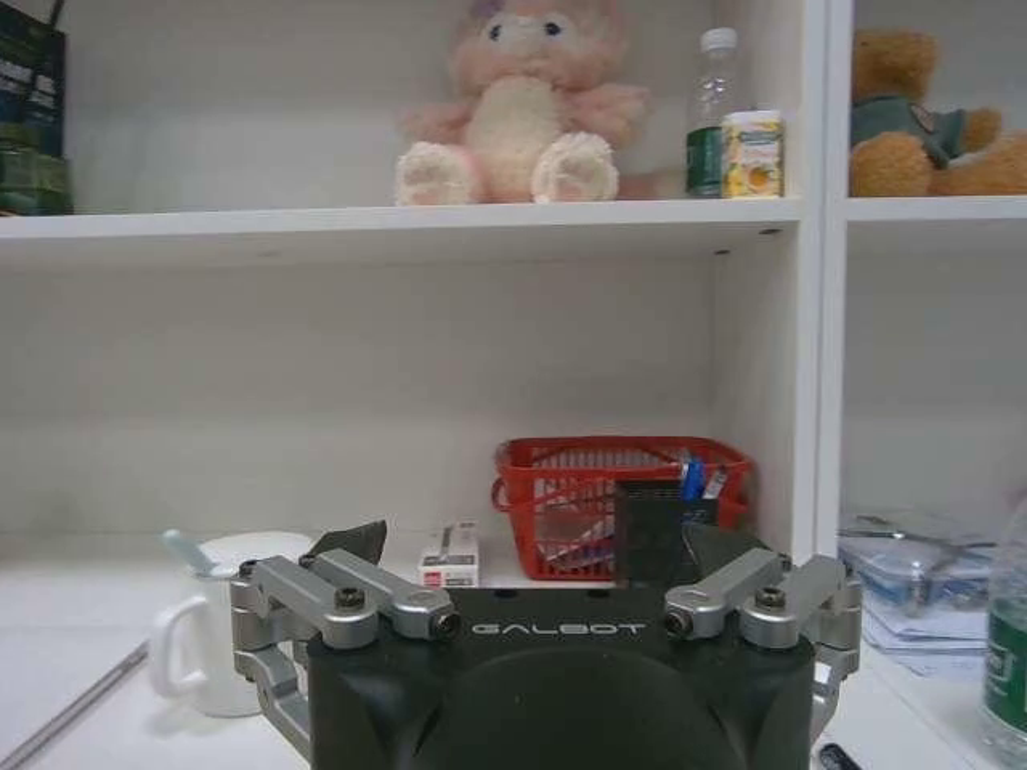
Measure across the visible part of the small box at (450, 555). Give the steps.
True size ≈ 5.6 cm
Edges: (422, 555), (478, 555)
Apparent size = 478 - 422 = 56 px
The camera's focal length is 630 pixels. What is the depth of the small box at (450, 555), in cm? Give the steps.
Distance = focal length * true size / apparent size = 630 * 5.6 / 56 = 63.0 cm
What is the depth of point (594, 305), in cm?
74.7
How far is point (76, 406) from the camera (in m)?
0.774
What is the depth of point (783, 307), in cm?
53.8
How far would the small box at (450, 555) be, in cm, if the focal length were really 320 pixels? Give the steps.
Distance = focal length * true size / apparent size = 320 * 5.6 / 56 = 32.0 cm
